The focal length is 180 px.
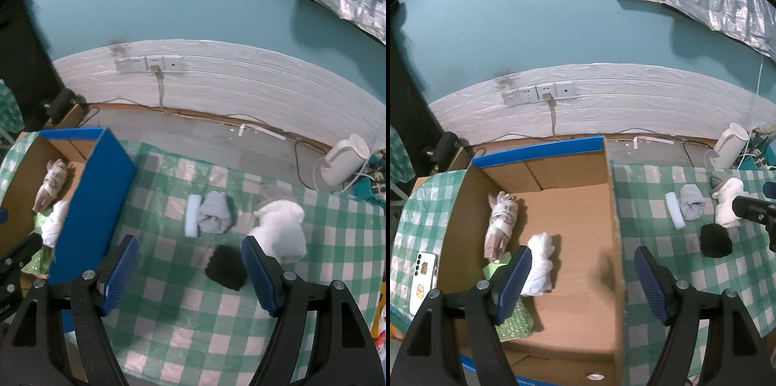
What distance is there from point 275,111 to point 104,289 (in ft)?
2.777

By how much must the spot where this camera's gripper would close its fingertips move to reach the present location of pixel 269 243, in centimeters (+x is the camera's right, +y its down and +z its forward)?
(10.4, 3.1, 9.5)

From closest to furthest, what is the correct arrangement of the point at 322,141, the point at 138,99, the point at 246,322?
the point at 246,322
the point at 322,141
the point at 138,99

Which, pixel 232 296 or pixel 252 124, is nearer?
pixel 232 296

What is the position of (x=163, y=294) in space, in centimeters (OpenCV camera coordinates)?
(-4.5, 15.6, 24.8)

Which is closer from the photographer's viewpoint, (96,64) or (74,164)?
(74,164)

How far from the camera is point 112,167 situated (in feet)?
0.802

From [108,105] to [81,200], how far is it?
990 millimetres

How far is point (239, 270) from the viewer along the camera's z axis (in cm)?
22.7

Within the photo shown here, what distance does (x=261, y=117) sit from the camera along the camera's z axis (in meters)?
0.751

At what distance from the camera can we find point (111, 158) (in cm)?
23.7

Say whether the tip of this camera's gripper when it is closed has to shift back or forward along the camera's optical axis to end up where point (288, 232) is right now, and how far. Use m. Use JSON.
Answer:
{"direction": "forward", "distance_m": 0.087}

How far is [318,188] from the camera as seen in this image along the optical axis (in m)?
0.687

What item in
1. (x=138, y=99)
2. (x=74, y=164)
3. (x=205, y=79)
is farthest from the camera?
(x=138, y=99)

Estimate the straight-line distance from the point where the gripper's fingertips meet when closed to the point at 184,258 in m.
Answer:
0.157

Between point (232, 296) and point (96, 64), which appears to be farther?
point (96, 64)

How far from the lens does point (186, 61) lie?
0.598 meters

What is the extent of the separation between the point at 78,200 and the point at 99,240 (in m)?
0.079

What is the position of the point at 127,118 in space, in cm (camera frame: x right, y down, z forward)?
(-35.4, -40.5, 89.7)

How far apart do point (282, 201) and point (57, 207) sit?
0.365m

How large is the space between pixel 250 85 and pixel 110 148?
64.1cm

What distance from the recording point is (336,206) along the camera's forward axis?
10.84 inches

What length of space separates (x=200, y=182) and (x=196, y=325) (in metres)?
0.238

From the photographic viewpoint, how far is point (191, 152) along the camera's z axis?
0.787 metres

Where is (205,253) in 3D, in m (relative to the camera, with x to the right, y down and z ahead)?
(0.019, 0.094, 0.276)

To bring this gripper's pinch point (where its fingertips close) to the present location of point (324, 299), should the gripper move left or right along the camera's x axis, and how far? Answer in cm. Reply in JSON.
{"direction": "right", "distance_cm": 6.3}

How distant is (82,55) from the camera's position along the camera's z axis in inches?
23.74
